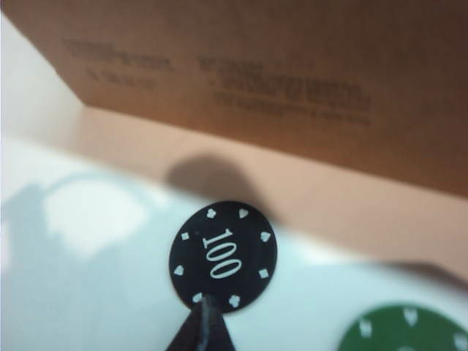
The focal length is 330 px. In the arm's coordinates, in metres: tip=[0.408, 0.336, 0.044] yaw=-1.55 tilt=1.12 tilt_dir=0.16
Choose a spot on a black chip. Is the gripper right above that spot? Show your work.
Black chip: pixel (223, 256)
Spot straight below the gripper: (218, 310)
Gap right in the picture: about 0.000 m
Gap up in the picture: about 0.017 m
Picture right, in the arm's axes = (cos(yaw), sin(yaw)) = (cos(-1.55), sin(-1.55)) = (0.021, -1.000)
Picture up, in the arm's axes = (-sin(yaw), cos(yaw)) = (1.000, 0.021)
Move = gap right * picture right + gap up * picture up = 0.000 * (0.021, -1.000) + 0.017 * (1.000, 0.021) = (0.017, 0.000) m
Goal = tip + move = (0.408, 0.336) + (0.017, 0.000) = (0.425, 0.336) m
Length of the move = sqrt(0.017^2 + 0.000^2) = 0.017 m
Lined up (within 0.02 m)? 0.017 < 0.02, so yes
